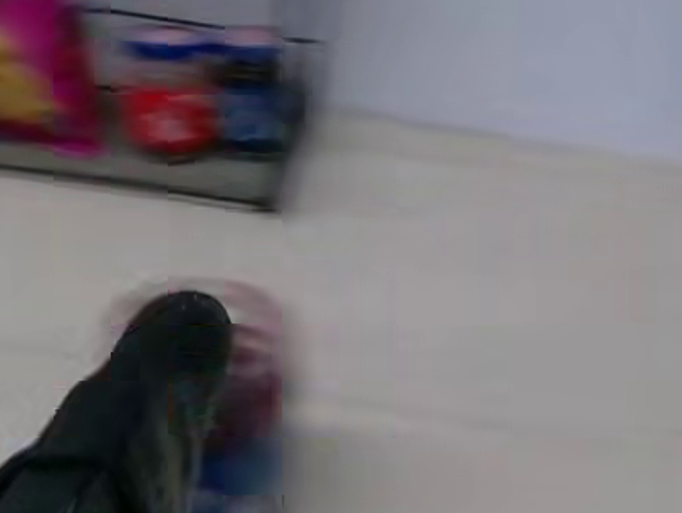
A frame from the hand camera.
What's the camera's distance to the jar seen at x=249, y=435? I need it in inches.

Roughly 9 in.

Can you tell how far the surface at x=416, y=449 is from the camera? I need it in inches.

It's 12 in away.

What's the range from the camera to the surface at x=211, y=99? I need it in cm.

About 52 cm.

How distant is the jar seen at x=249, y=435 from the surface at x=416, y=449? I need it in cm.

I'd say 9 cm.

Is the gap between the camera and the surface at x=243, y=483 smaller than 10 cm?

no

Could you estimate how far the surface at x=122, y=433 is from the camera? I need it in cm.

The surface at x=122, y=433 sits about 7 cm away.

